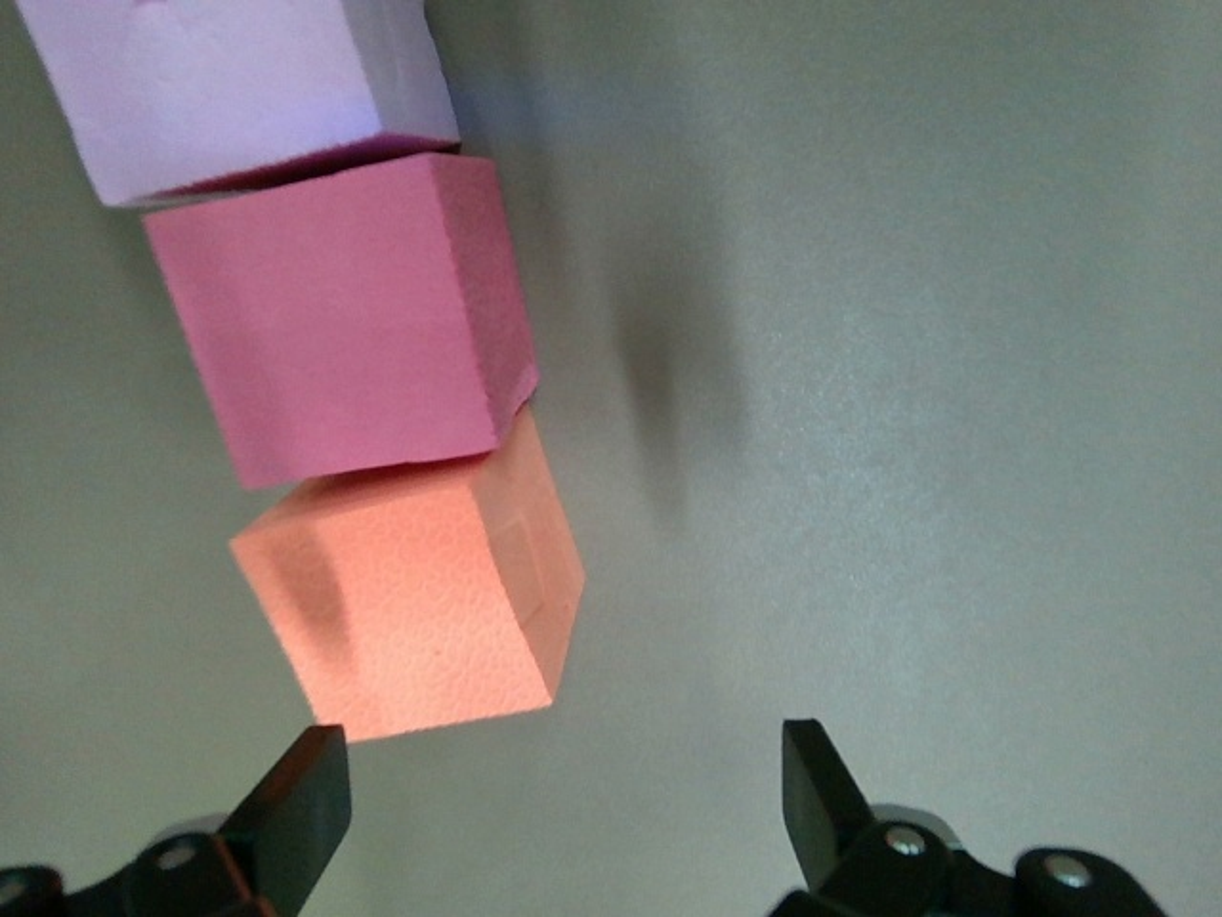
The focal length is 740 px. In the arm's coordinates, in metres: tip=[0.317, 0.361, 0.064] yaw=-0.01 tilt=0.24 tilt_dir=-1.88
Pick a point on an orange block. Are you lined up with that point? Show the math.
Orange block: pixel (419, 604)
Spot straight below the gripper: (591, 589)
Error right in the image ≈ -0.032 m
Error up in the image ≈ 0.028 m (as if seen from straight overhead; perspective puts the point's pixel below the landing spot)
Image right, in the arm's axes = (cos(yaw), sin(yaw)) = (cos(-0.01), sin(-0.01)) = (1.000, -0.010)
Image up, in the arm's axes = (-sin(yaw), cos(yaw)) = (0.010, 1.000)
Move = error right × image right + error up × image up = -0.032 × (1.000, -0.010) + 0.028 × (0.010, 1.000) = (-0.032, 0.028) m
Target = tip + move = (0.317, 0.361) + (-0.032, 0.028) = (0.285, 0.389) m
Length of the move = √((-0.032)² + 0.028²) = 0.043 m
Lined up (within 0.02 m)? 0.043 ≥ 0.02, so no
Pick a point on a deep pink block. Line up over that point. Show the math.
Deep pink block: pixel (335, 316)
Spot straight below the gripper: (591, 589)
Error right in the image ≈ -0.044 m
Error up in the image ≈ 0.091 m
Image right, in the arm's axes = (cos(yaw), sin(yaw)) = (cos(-0.01), sin(-0.01)) = (1.000, -0.010)
Image up, in the arm's axes = (-sin(yaw), cos(yaw)) = (0.010, 1.000)
Move = error right × image right + error up × image up = -0.044 × (1.000, -0.010) + 0.091 × (0.010, 1.000) = (-0.043, 0.091) m
Target = tip + move = (0.317, 0.361) + (-0.043, 0.091) = (0.274, 0.452) m
Length of the move = √((-0.043)² + 0.091²) = 0.101 m
Lined up to begin with (within 0.02 m)? 0.101 ≥ 0.02, so no
